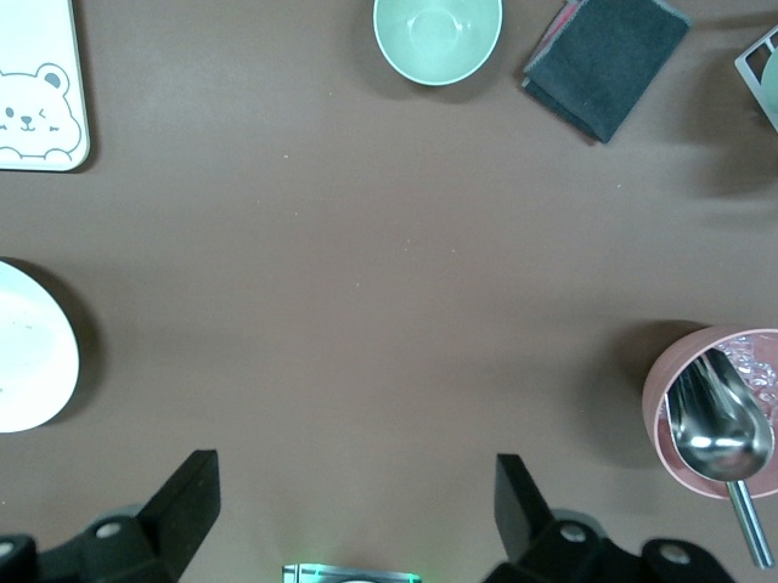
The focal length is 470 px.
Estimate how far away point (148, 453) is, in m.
0.615
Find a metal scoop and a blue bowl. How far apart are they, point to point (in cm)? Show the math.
Metal scoop: pixel (720, 428), depth ~ 50.6 cm
Blue bowl: pixel (435, 41), depth ~ 47.2 cm
Difference across the image ~ 50.8 cm
Depth difference = 50.6 - 47.2 = 3.4 cm
Distance = sqrt(difference across the image**2 + depth difference**2) = sqrt(50.8**2 + 3.4**2) = 50.9 cm
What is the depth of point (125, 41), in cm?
49.1
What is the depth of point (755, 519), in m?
0.488
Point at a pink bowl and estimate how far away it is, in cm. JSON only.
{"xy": [693, 345], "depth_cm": 48.4}
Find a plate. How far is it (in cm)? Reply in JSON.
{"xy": [39, 349], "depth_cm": 57.6}
